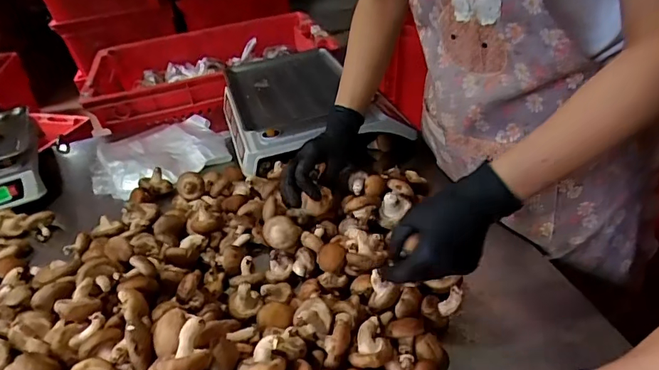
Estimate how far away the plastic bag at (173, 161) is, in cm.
95.7
